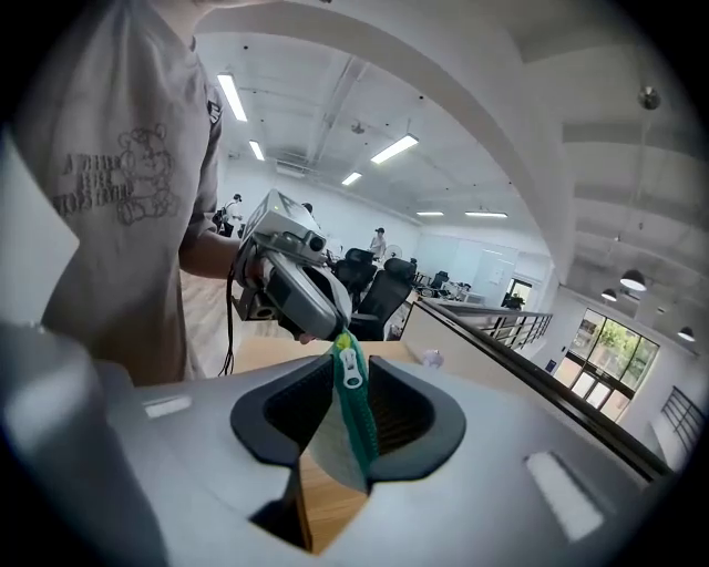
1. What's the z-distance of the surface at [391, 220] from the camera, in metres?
6.624 m
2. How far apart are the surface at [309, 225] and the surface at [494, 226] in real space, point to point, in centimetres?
620.8 cm
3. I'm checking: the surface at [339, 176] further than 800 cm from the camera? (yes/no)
no
